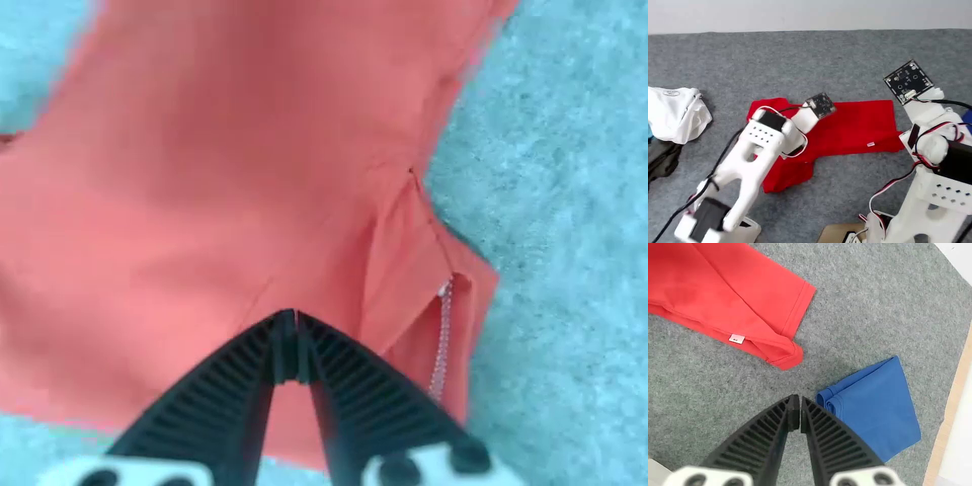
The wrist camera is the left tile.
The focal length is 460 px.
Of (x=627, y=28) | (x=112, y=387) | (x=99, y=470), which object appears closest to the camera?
(x=99, y=470)

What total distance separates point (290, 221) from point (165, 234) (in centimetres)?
4.3

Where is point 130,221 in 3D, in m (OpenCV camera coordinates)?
(-0.067, -0.008, 0.159)

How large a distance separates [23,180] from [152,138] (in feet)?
0.181

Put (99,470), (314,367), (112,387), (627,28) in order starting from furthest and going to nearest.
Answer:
(112,387), (627,28), (314,367), (99,470)

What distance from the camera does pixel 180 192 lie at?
157 mm

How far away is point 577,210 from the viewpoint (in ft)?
0.532

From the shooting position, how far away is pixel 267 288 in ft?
0.530

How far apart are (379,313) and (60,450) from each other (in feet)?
0.522

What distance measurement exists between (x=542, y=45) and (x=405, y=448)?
0.138 meters

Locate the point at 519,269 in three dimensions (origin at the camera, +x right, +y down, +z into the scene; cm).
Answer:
(7.3, 0.9, 16.9)

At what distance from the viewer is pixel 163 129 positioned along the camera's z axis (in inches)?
6.11

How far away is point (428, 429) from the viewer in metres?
0.085

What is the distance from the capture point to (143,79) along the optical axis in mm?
159

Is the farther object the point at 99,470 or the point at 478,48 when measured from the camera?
the point at 478,48

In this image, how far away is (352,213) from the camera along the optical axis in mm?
157

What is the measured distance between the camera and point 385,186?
0.509 ft

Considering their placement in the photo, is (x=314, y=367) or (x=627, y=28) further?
(x=627, y=28)

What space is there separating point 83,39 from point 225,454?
157 mm

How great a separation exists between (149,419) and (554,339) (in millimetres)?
147

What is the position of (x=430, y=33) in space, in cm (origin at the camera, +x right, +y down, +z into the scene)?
(3.6, -7.1, 15.4)

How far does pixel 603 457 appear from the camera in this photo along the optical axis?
0.582 ft
